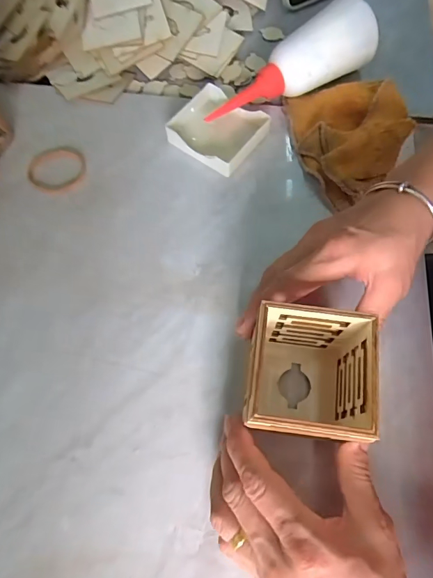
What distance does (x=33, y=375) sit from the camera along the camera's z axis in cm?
29.4

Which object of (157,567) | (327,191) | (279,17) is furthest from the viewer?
(279,17)

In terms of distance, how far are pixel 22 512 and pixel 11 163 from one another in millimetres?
299

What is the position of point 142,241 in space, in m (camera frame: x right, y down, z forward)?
(-0.064, -0.041, 0.342)

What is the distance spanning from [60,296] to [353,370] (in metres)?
0.229

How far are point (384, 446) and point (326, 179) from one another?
0.725 feet

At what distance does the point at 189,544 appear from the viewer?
254mm

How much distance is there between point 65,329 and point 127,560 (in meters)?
0.164

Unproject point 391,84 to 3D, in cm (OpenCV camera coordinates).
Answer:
(15.7, -18.3, 35.3)

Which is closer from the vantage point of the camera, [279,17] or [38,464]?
[38,464]

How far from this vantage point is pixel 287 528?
201 millimetres

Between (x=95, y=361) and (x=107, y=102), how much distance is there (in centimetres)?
26.6

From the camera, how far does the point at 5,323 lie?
307 mm

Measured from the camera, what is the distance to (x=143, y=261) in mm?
334

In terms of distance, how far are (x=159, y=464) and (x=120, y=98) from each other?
0.349m

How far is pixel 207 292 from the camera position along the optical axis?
32.1 centimetres

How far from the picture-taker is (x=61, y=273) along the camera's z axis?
12.92 inches

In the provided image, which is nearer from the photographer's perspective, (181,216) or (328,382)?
(328,382)

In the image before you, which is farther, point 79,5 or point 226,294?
point 79,5

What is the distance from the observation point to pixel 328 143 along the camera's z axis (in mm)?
367

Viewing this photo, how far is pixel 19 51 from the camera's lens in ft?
1.324

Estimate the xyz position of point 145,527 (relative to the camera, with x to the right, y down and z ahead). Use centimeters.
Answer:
(-4.6, 15.6, 25.8)

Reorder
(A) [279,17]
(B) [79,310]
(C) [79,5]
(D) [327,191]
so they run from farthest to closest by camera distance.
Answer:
(A) [279,17]
(C) [79,5]
(D) [327,191]
(B) [79,310]
